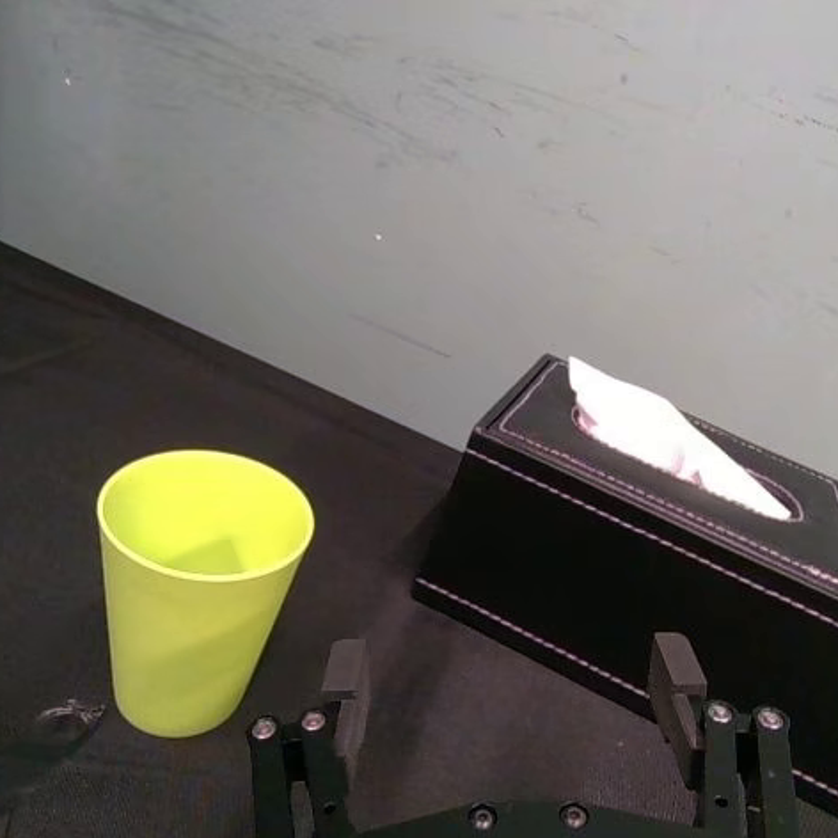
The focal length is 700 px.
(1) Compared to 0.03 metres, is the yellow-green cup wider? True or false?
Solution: True
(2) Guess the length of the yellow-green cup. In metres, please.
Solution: 0.095
